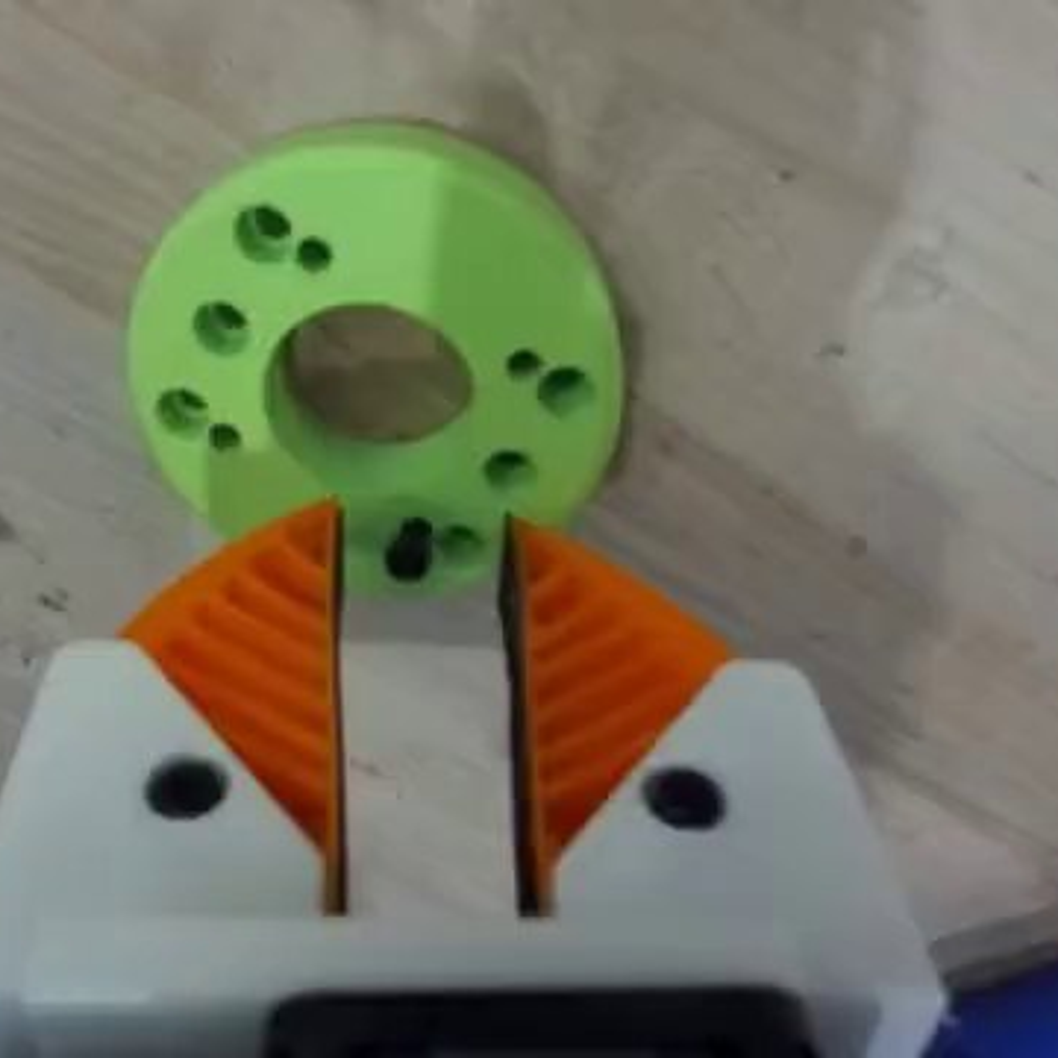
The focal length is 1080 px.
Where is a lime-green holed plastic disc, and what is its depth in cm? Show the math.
Location: (374, 216)
Opposite edges: (181, 490), (574, 228)
Apparent size = √((574 - 181)² + (490 - 228)²) = 472 px
Real size ≈ 8.9 cm
Depth = focal length × real size / apparent size = 1080 × 8.9 / 472 = 20.4 cm
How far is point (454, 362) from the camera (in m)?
0.203
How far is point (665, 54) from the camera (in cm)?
17.3
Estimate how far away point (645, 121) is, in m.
0.179
